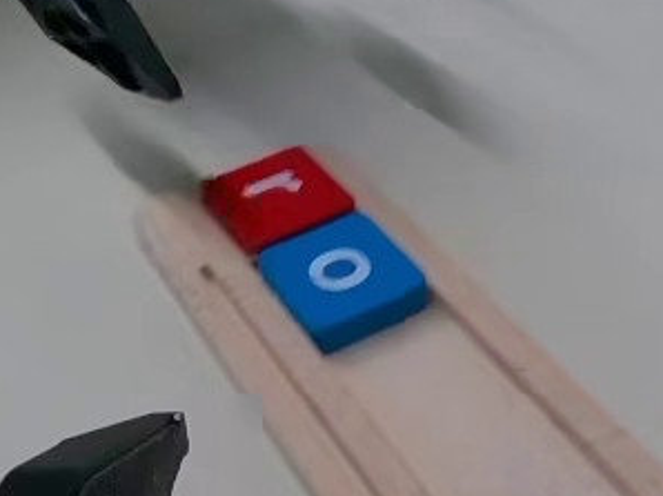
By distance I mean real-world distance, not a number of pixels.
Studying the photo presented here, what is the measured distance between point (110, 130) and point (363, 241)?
9.5 cm

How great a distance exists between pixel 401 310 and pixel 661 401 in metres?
0.062

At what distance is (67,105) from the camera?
0.274m

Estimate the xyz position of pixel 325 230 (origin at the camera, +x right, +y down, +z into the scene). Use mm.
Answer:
(-1, -4, 215)

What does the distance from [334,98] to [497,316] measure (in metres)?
0.101

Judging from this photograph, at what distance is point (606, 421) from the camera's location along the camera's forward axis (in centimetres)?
17.6

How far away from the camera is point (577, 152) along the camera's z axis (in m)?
0.253

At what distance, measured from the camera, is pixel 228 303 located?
0.678ft

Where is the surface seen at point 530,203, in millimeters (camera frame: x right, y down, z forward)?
(54, -12, 238)

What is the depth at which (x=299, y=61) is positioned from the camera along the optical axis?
28.9 cm

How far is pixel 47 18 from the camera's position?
9.42 inches

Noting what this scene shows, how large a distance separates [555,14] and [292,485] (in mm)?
201

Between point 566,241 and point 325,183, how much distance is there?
0.209 ft

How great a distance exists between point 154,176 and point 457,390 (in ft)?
0.360

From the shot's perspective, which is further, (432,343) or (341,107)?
(341,107)

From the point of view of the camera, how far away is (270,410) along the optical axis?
185mm

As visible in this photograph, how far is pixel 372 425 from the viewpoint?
0.591 feet

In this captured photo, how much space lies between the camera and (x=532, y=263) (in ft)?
0.725

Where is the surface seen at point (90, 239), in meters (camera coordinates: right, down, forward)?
(-0.062, -0.002, 0.233)
